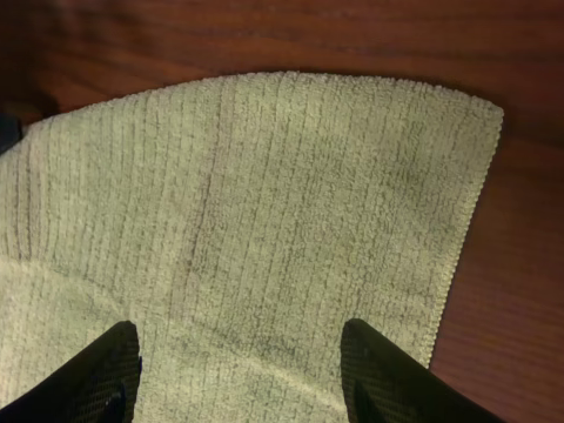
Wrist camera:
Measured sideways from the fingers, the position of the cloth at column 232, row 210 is 0.2 cm to the left.
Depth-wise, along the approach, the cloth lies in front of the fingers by 11.9 cm.
